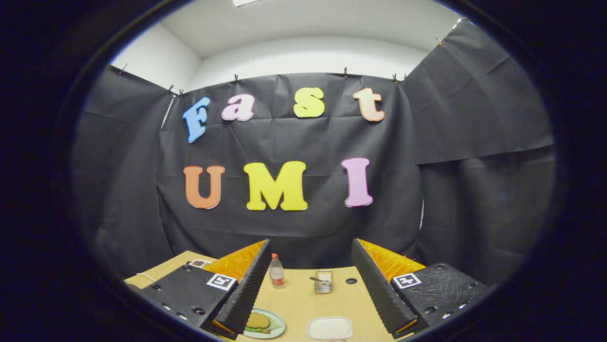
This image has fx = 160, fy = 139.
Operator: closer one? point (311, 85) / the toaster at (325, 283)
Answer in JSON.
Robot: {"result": "toaster at (325, 283)"}
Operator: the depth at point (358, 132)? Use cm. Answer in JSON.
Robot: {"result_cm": 90.8}
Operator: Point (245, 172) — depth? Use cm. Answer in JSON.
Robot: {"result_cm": 92.3}
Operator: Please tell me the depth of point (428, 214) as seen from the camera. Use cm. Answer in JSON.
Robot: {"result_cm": 71.5}
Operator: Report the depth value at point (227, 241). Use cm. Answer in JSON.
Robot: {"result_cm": 85.6}
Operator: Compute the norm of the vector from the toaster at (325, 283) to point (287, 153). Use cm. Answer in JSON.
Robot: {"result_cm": 78.1}
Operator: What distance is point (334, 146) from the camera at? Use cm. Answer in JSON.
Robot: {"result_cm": 91.6}
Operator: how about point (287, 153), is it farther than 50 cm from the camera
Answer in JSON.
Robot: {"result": true}
